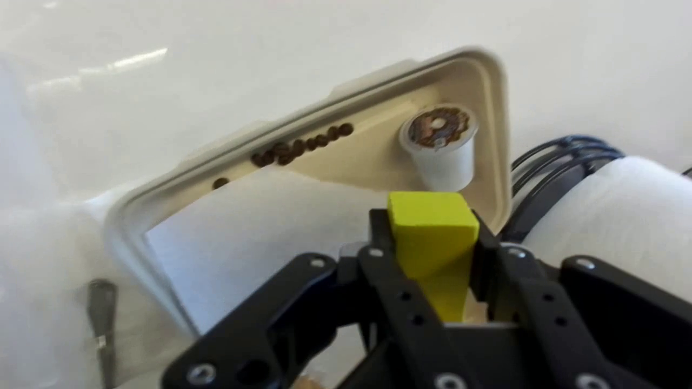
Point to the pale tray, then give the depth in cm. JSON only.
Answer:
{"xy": [488, 107], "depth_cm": 25.2}

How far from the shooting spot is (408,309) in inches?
3.63

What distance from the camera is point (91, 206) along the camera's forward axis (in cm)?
24.8

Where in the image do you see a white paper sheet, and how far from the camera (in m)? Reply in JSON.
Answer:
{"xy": [260, 215], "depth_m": 0.267}

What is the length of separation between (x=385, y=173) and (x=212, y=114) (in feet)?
0.412

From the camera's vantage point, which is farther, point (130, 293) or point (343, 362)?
point (343, 362)

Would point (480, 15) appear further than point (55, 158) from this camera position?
Yes

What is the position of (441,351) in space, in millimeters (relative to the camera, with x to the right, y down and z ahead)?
(18, 30, 76)

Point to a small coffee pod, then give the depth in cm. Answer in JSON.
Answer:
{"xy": [446, 156], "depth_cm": 24.9}

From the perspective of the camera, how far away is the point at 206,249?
0.839 feet

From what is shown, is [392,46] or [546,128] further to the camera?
[546,128]

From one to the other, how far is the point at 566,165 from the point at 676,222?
84 millimetres

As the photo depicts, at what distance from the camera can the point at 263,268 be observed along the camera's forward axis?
0.896 ft

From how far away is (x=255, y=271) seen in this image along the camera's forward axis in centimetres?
27.2

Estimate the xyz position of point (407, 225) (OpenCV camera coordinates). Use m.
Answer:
(0.022, 0.011, 0.146)

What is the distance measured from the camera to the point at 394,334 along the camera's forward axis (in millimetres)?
84

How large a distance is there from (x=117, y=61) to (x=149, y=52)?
1.8 cm

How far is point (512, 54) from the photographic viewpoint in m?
0.294

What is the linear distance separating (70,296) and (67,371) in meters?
0.070

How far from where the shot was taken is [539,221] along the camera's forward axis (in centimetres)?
30.9
